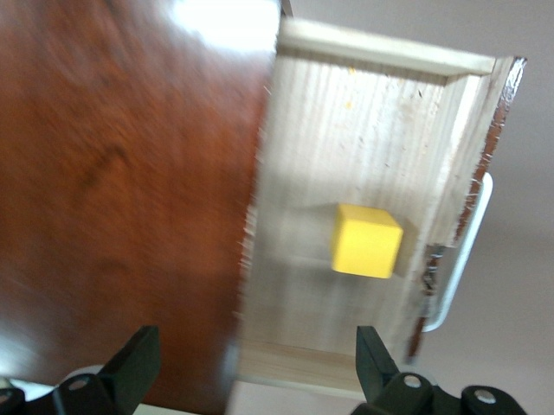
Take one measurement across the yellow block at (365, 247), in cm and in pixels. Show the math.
Physical size ~ 6.1 cm
Opposite edges: (361, 275), (372, 209)
Size in pixels = sqrt((372 - 361)**2 + (275 - 209)**2) = 67 px
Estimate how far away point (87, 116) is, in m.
0.226
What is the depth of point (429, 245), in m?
0.286
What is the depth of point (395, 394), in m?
0.099
